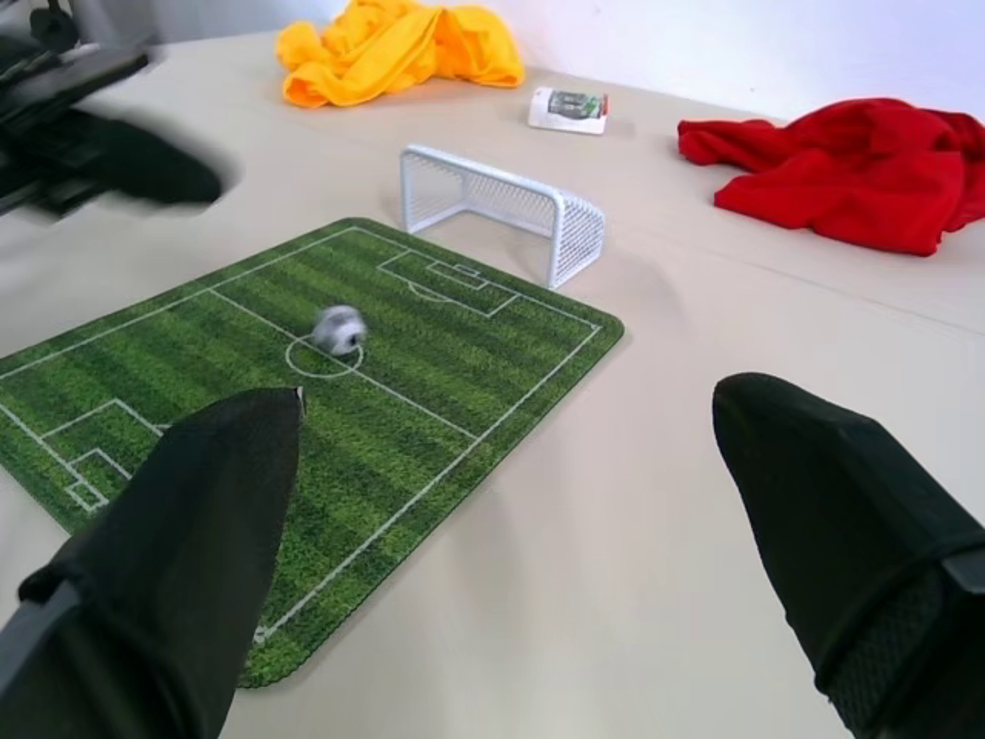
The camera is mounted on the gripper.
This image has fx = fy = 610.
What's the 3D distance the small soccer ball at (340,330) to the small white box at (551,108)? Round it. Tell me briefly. Straight line: 42cm.
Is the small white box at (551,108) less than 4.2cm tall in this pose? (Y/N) Y
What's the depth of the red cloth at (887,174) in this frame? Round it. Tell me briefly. It's roughly 41cm from the lens.
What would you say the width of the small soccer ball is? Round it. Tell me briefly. About 2cm.
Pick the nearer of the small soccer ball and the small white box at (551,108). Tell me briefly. The closer one is the small soccer ball.
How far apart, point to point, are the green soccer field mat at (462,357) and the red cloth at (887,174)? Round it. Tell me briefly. It's about 34cm.
